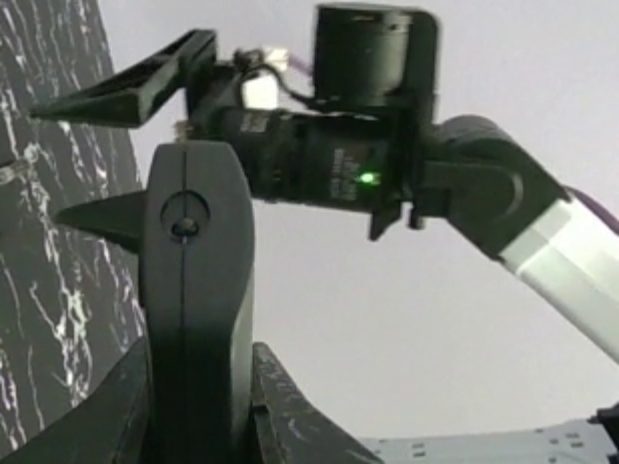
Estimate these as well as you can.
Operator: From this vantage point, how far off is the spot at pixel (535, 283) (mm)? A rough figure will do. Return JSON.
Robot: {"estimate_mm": 479}
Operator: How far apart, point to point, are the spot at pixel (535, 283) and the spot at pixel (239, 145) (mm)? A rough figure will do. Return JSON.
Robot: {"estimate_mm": 193}
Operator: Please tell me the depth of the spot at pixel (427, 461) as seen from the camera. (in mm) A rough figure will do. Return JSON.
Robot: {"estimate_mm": 547}
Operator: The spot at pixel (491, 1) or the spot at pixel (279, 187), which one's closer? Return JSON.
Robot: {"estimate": "spot at pixel (279, 187)"}
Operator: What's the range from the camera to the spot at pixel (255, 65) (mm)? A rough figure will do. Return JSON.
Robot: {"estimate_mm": 542}
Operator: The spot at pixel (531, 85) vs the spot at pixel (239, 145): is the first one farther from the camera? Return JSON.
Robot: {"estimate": true}
